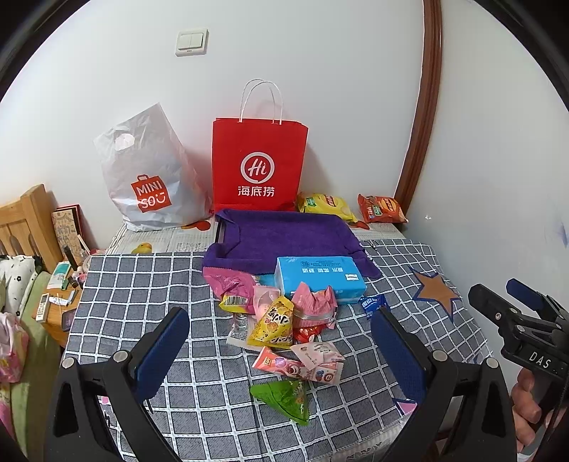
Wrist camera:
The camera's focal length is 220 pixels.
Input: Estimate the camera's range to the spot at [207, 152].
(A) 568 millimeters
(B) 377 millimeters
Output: (A)
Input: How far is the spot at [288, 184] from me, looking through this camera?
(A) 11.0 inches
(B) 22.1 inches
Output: (B)
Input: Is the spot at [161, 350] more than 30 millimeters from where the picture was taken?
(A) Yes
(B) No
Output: (A)
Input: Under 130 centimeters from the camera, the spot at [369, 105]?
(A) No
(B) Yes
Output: (B)
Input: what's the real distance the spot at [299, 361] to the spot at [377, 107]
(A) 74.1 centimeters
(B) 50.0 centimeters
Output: (A)
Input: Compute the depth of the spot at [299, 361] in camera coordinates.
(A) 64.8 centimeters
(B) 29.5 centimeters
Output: (B)
